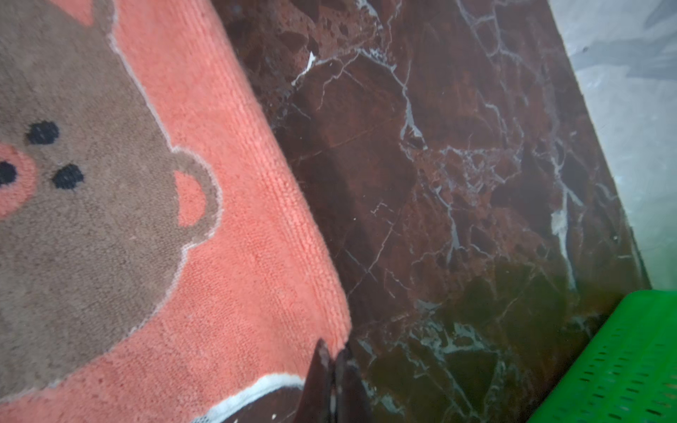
Q: what's the real distance the surface at [330, 119] to the surface at [127, 108]
In inches, please. Answer in a sentence.
A: The surface at [330, 119] and the surface at [127, 108] are 4.1 inches apart.
Q: Distance of the surface at [307, 133] relative to the surface at [296, 384] in inches? Reply in plain English.
A: Straight-line distance, the surface at [296, 384] to the surface at [307, 133]: 5.1 inches.
Q: I want to know how far the surface at [296, 384] is from the camera. In inches, please. Answer in a sentence.
A: The z-distance from the camera to the surface at [296, 384] is 4.8 inches.
Q: Can you tell how far the surface at [330, 119] is from the camera in inches? Answer in a sentence.
A: Seen from the camera, the surface at [330, 119] lies at a depth of 6.1 inches.
Q: Is the surface at [497, 136] or is the surface at [127, 108] the farther one from the camera? Answer in a sentence.
A: Between the surface at [497, 136] and the surface at [127, 108], the greater distance from the camera belongs to the surface at [497, 136].
Q: In terms of distance to the camera, which is greater: the surface at [133, 231] or the surface at [307, 133]? Answer in a sentence.
A: Given the surface at [133, 231] and the surface at [307, 133], the farther one from the lens is the surface at [307, 133].
